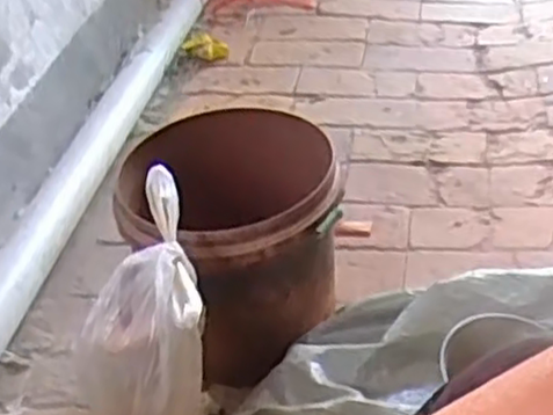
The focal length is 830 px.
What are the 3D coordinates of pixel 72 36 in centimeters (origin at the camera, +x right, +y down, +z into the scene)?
(-30.9, -26.1, 130.9)

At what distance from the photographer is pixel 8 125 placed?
118.5 centimetres

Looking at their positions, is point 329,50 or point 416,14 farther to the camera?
point 416,14

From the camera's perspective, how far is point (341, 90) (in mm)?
1545

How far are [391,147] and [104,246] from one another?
0.501 meters

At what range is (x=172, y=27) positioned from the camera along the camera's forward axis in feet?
5.286

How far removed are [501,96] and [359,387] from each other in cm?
83.9

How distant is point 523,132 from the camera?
1433 millimetres

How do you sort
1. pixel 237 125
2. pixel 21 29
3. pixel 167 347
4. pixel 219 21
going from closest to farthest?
1. pixel 167 347
2. pixel 237 125
3. pixel 21 29
4. pixel 219 21

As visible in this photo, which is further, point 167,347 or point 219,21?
point 219,21

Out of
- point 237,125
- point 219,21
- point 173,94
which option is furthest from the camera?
point 219,21

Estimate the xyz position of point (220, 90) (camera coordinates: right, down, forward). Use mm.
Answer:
(-101, -214, 1549)

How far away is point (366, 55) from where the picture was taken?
5.365 feet

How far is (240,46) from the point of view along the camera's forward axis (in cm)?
166.1

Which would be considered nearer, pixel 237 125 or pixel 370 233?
pixel 237 125

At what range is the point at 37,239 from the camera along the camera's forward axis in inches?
46.14

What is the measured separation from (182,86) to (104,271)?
452mm

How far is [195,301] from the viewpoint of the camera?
781 mm

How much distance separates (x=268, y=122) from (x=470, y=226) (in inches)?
15.79

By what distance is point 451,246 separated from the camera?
1207 mm

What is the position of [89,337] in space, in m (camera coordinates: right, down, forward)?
(-0.180, 0.127, 0.825)

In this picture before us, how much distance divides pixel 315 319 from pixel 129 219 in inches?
9.93

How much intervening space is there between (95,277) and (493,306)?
587 millimetres
